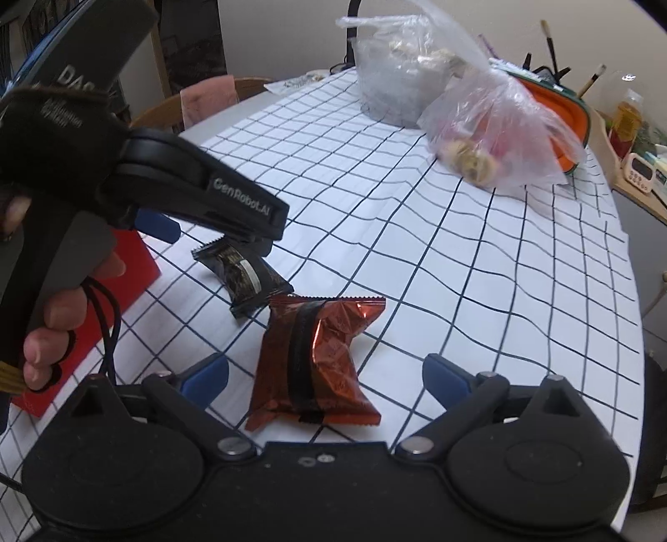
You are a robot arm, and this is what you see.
1. Now find how far the surface at <279, 103> is from the surface at <385, 345>. Reply in plain English.
Straight-line distance, the surface at <385, 345> to the surface at <279, 103>: 53.3 centimetres.
2. How much is the distance from the surface at <291, 58> to the surface at <402, 388>? Reply in plain English.
In the real scene, the surface at <291, 58> and the surface at <402, 388> are separated by 106.0 centimetres, point to point.
3. Please determine how far apart the surface at <94, 100> and the surface at <292, 111> are. Reply in plain English.
The vector from the surface at <94, 100> to the surface at <292, 111> has a length of 53.3 centimetres.
4. camera to the surface at <292, 111> distance pls
Reply in plain English.
The picture puts the surface at <292, 111> at a depth of 52.5 centimetres.
5. For this image, determine the depth of the surface at <94, 100>. Reply in plain English.
The surface at <94, 100> sits 6.5 centimetres from the camera.
6. Work out how far the surface at <291, 58> is from the camera's viewpoint. Reply in plain English.
The depth of the surface at <291, 58> is 83.8 centimetres.
7. How far away does the surface at <402, 388> sit from the point where this was shot? Reply in plain English.
The camera sees the surface at <402, 388> at a depth of 20.3 centimetres.
